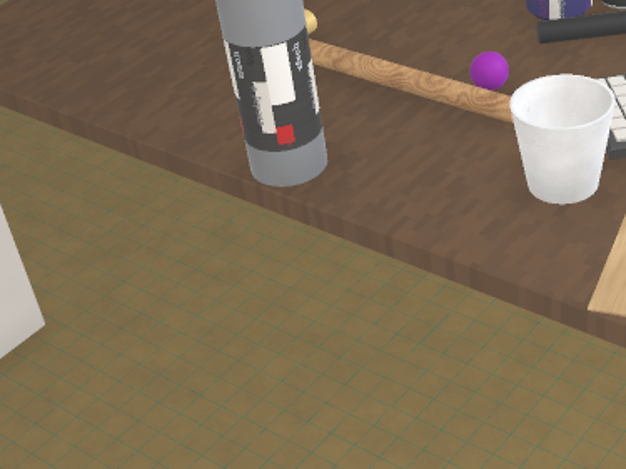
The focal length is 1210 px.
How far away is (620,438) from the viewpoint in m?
1.856

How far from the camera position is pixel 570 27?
129.1 centimetres

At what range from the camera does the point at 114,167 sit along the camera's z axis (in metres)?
2.686

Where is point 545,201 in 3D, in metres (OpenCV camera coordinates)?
(0.210, -0.030, 1.085)

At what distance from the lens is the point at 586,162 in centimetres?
104.7

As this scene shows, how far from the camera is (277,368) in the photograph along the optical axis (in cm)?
209.7

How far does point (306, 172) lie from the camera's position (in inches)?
45.57

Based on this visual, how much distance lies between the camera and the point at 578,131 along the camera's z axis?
1017mm

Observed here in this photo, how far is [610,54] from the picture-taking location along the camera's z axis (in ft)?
4.186

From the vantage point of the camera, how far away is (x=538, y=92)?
1.089 metres
